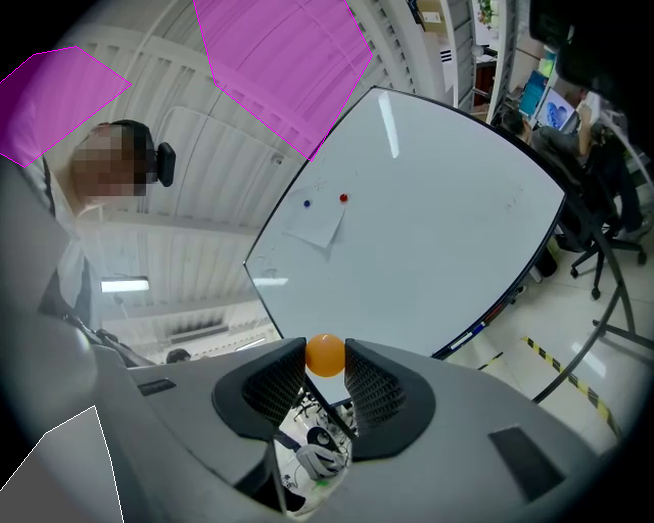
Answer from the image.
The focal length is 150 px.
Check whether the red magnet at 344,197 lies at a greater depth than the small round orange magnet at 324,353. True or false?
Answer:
true
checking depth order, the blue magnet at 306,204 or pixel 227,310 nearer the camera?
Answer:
blue magnet at 306,204
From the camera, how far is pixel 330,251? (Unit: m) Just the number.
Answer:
0.570
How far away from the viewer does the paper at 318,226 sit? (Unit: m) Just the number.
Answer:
0.603
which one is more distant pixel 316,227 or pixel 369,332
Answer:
pixel 316,227
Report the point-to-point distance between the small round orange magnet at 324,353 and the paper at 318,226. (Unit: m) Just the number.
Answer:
0.542
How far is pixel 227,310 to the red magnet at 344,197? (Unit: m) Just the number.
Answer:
3.776
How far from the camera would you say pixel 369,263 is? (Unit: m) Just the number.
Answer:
0.493
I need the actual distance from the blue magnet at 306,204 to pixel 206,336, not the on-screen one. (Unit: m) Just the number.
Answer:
4.055
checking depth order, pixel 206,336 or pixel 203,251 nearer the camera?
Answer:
pixel 203,251
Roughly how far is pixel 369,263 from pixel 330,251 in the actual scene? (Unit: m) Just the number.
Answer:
0.155
